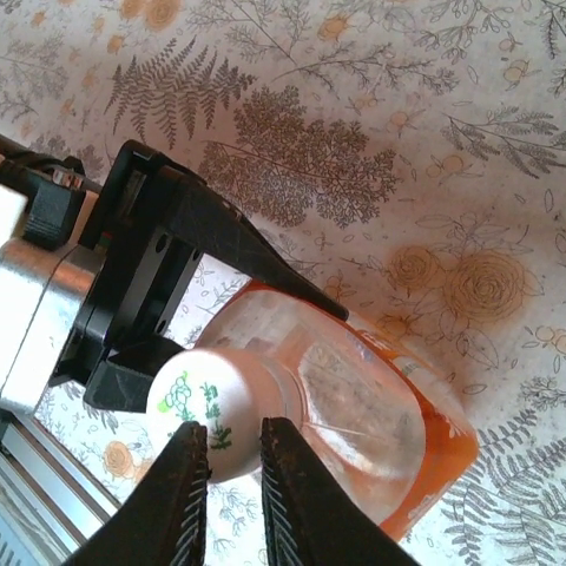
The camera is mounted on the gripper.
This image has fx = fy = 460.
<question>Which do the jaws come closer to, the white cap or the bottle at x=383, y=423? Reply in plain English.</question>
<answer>Out of the white cap and the bottle, the TCP is closer to the white cap.</answer>
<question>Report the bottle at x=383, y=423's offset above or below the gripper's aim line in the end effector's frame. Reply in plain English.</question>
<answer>For the arm to point straight at the bottle at x=383, y=423, its up/down shift in the gripper frame is 2.5 cm down.</answer>
